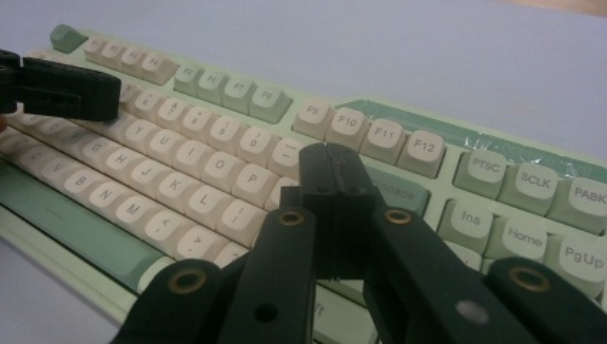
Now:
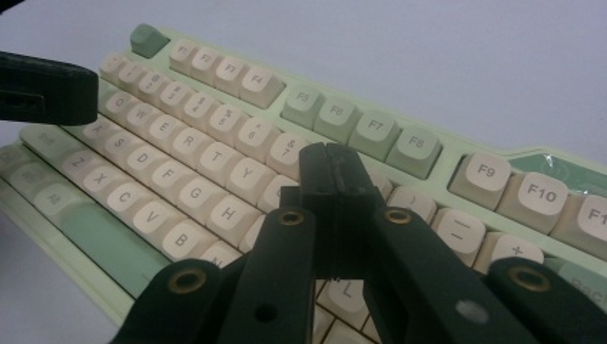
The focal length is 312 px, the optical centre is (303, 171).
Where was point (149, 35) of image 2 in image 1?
[66, 33]
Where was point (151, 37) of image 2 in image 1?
[67, 35]
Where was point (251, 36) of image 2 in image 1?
[169, 37]
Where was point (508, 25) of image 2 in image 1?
[379, 18]
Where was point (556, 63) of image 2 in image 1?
[409, 45]
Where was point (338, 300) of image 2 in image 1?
[195, 206]
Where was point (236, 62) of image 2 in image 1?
[138, 50]
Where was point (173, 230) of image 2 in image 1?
[75, 174]
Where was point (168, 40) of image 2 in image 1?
[85, 38]
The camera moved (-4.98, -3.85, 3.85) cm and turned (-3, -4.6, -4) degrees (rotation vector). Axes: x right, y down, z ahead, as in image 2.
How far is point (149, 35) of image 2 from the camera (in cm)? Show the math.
In image 1: (66, 33)
Lens distortion: small
With the camera's turn undone = (66, 33) rotated by (3, 4.6, 4) degrees = (108, 6)
Parallax in x = 108 - 149 = -41 px
Pixels from centre = 108 - 303 = -195 px
Depth = (focal length · move right - pixels from centre · move ahead) / parallax = (312 · (-4.98) - (-195) · 3.85) / (-41) = (-1553.76 - (-750.75)) / (-41) = -803.01 / (-41) = 19.6 cm
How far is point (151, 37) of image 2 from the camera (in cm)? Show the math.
In image 1: (67, 35)
Lens distortion: small
With the camera's turn undone = (67, 35) rotated by (3, 4.6, 4) degrees = (109, 8)
Parallax in x = 109 - 151 = -42 px
Pixels from centre = 109 - 303 = -194 px
Depth = (focal length · move right - pixels from centre · move ahead) / parallax = (312 · (-4.98) - (-194) · 3.85) / (-42) = (-1553.76 - (-746.9)) / (-42) = -806.86 / (-42) = 19.2 cm
